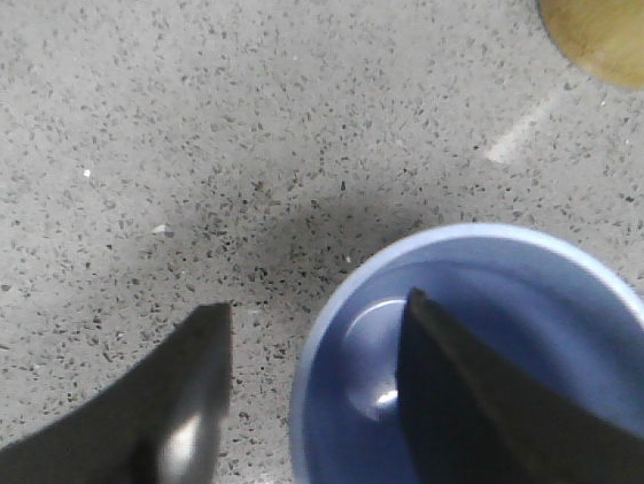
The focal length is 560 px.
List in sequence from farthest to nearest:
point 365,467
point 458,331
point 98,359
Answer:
point 98,359 → point 365,467 → point 458,331

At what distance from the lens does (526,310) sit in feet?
0.482

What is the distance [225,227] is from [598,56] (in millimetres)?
156

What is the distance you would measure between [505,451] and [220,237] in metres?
0.156

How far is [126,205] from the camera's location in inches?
8.50

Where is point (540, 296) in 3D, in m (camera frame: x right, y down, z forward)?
(0.052, 0.013, 0.137)

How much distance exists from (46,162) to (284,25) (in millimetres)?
108

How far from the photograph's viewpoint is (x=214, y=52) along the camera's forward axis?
0.223 m

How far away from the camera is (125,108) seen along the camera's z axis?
219 mm

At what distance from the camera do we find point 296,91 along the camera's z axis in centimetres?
22.3

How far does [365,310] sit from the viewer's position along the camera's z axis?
19.7 cm

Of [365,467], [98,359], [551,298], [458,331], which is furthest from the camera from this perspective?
[98,359]

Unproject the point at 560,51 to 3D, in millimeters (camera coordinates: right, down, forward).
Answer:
(96, -77, 226)

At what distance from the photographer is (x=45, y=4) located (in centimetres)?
22.2

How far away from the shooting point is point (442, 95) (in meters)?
0.224

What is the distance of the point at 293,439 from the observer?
110mm

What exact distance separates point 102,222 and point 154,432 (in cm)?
15.5

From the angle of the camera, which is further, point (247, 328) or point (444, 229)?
point (247, 328)

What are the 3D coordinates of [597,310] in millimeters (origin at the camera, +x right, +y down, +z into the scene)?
(58, 14, 122)

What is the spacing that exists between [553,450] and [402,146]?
164mm

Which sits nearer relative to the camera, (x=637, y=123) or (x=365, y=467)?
(x=365, y=467)

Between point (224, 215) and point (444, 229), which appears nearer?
point (444, 229)
